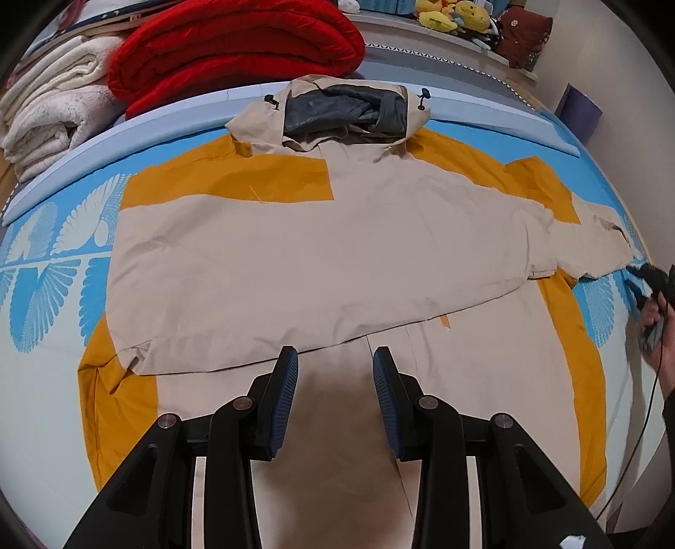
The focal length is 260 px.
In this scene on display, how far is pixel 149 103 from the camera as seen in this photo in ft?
1.146

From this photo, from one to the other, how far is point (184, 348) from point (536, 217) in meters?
0.462

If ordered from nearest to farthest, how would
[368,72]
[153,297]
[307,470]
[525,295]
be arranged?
[307,470] → [153,297] → [525,295] → [368,72]

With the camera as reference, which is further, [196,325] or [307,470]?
[196,325]

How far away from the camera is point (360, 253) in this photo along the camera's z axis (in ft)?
0.810

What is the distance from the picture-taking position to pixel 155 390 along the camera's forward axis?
6.87 inches

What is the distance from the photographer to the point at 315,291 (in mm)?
228

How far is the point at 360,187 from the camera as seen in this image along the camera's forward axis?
11.23 inches

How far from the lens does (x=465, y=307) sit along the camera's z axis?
0.763 feet

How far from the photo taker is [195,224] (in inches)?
9.06

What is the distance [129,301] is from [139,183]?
0.178 meters

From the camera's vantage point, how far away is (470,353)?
21.2 centimetres

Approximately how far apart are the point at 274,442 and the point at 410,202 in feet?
0.939

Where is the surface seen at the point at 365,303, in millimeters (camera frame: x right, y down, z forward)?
(25, 16, 226)

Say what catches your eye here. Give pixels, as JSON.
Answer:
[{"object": "red blanket", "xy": [236, 46]}]

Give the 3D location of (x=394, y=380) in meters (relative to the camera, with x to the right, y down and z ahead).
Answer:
(0.022, 0.036, 0.093)

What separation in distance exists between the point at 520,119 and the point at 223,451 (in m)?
0.895

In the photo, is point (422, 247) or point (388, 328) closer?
point (388, 328)
